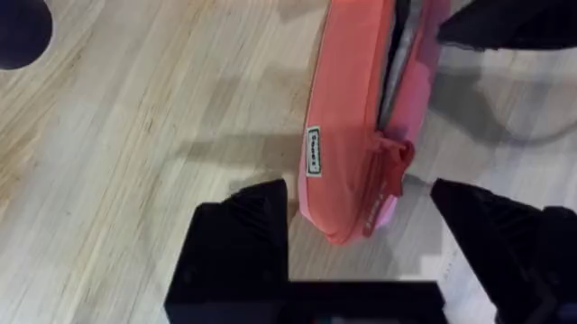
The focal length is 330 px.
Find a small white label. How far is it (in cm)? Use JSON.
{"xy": [313, 130], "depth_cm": 24.3}
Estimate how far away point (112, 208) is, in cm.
28.0
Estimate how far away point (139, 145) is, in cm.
28.3
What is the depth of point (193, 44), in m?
0.29
